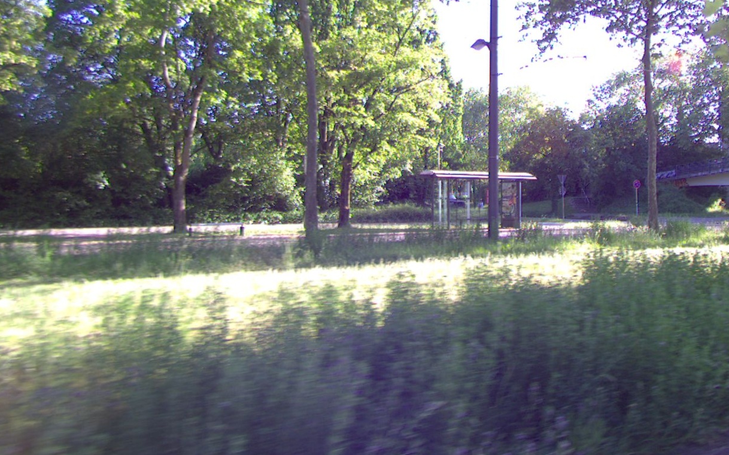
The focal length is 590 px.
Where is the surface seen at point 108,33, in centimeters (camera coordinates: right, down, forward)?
(-974, -720, 2346)

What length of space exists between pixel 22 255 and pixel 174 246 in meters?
2.86

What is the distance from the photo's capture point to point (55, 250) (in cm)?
1224

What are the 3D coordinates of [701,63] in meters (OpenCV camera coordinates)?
(35.11, -16.38, 57.13)

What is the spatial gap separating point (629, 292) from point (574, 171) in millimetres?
51404

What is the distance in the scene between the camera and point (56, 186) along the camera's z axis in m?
33.5

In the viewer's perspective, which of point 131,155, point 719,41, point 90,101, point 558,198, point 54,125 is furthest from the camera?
point 558,198

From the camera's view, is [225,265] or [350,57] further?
[350,57]

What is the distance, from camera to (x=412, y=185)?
40.4 meters

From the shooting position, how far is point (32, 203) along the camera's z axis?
27.6 m

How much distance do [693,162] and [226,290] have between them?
61844 mm

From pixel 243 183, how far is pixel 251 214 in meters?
1.66

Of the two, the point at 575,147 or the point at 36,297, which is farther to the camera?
the point at 575,147

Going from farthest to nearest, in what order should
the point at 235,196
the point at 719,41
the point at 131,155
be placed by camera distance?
the point at 235,196, the point at 131,155, the point at 719,41

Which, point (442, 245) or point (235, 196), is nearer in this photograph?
point (442, 245)

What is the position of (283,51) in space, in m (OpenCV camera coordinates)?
(-3.13, -6.62, 23.17)

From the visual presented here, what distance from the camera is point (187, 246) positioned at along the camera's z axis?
12547mm

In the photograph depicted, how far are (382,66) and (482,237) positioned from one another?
10.6m

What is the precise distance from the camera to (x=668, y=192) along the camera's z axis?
5287 centimetres

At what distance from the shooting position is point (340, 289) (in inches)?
329

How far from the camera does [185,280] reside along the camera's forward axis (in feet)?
28.6

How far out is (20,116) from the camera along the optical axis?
31.9 meters

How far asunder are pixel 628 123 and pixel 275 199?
39168mm
